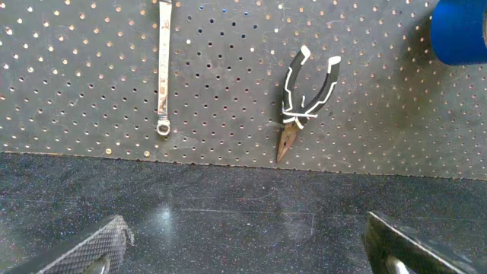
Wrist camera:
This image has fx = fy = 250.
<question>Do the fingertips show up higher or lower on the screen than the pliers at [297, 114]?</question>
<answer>lower</answer>
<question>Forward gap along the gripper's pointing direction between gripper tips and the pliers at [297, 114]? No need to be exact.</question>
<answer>9 inches</answer>
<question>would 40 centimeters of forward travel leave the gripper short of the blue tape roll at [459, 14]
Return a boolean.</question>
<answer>false</answer>
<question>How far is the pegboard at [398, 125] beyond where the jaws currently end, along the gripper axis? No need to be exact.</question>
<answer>11 inches</answer>
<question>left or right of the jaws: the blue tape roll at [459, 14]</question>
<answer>right</answer>
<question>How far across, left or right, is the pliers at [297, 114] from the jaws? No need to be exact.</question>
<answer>2 inches right</answer>
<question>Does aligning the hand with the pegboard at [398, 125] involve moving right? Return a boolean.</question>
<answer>true</answer>
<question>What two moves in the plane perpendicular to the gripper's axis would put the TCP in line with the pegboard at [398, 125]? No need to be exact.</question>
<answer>9 inches right / 3 inches down</answer>
